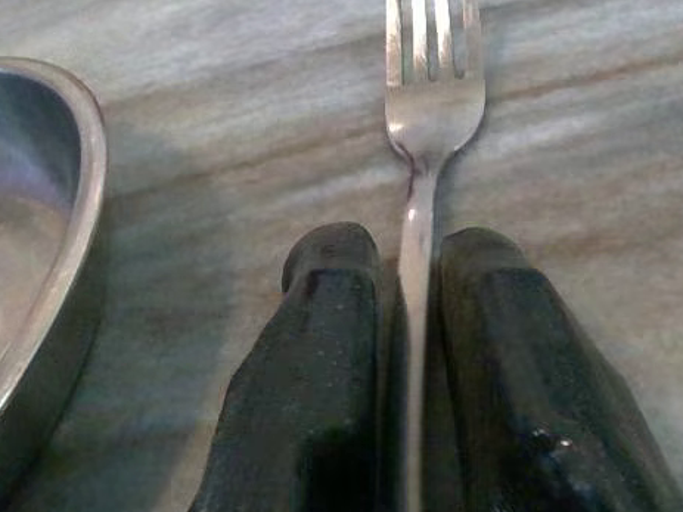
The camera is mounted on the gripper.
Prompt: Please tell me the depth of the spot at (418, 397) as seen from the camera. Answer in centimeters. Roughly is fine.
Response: ~9 centimeters

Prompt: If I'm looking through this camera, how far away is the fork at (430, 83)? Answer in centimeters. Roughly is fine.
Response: ~13 centimeters

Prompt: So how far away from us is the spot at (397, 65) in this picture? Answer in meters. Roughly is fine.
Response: ~0.14 meters

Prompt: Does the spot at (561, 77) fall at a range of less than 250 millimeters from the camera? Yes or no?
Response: yes

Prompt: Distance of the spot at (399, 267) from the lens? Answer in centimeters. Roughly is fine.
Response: ~11 centimeters

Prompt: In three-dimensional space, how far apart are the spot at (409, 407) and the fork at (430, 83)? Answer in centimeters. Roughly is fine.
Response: ~8 centimeters

